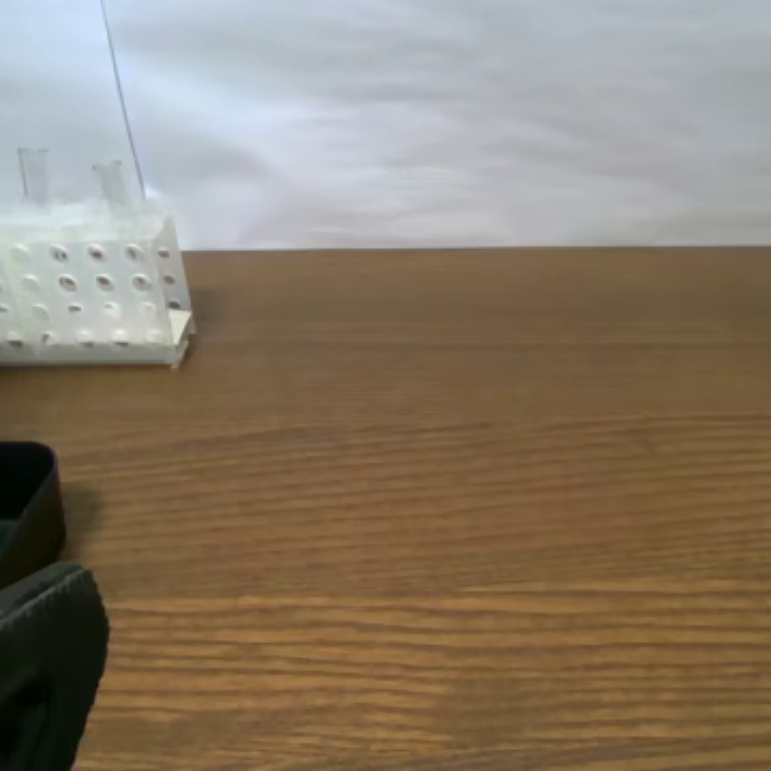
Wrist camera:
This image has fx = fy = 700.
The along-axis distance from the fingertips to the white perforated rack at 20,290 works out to 0.302 m.
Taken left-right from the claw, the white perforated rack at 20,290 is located 0.277 m left.
